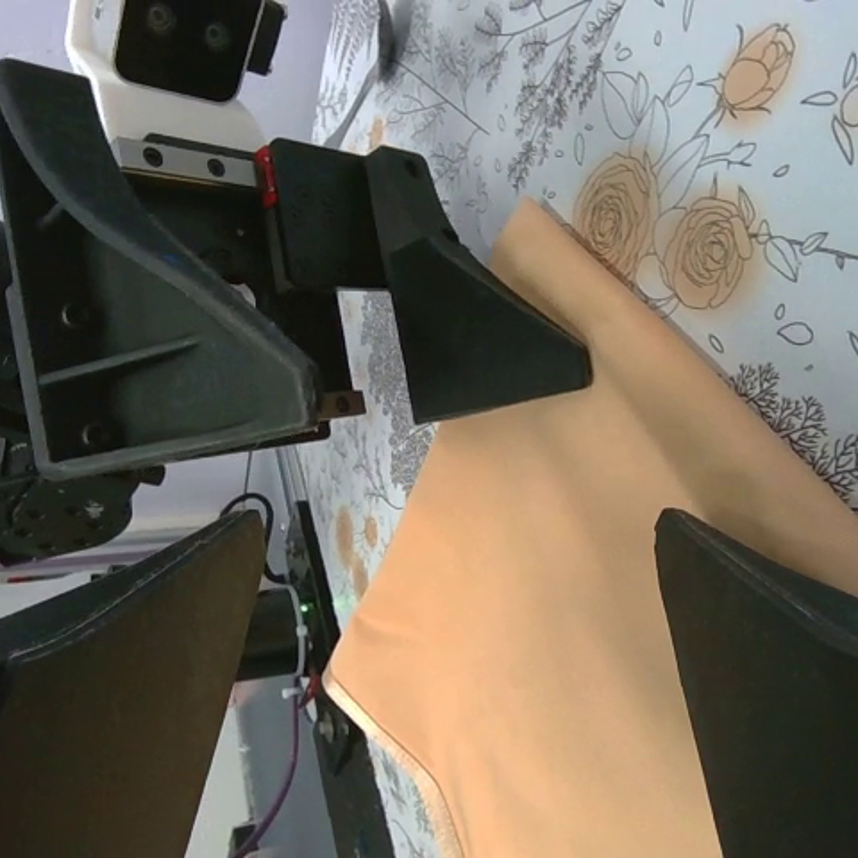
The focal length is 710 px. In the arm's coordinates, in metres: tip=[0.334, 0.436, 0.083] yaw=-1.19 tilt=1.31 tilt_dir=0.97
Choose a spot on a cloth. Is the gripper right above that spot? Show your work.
Cloth: at (504, 656)
Where the gripper would land: (679, 521)
Offset right in the image ≈ -0.091 m
Offset up in the image ≈ -0.053 m
Image right, in the arm's axes = (cos(yaw), sin(yaw)) = (cos(-1.19), sin(-1.19)) = (0.372, -0.928)
Image up, in the arm's axes = (-sin(yaw), cos(yaw)) = (0.928, 0.372)
Move = offset right * image right + offset up * image up = -0.091 * (0.372, -0.928) + (-0.053) * (0.928, 0.372) = (-0.083, 0.065) m
New position = tip + move = (0.334, 0.436) + (-0.083, 0.065) = (0.251, 0.501) m
Distance to move = sqrt((-0.083)^2 + 0.065^2) = 0.105 m
Lined up (within 0.02 m)? 0.105 >= 0.02, so no
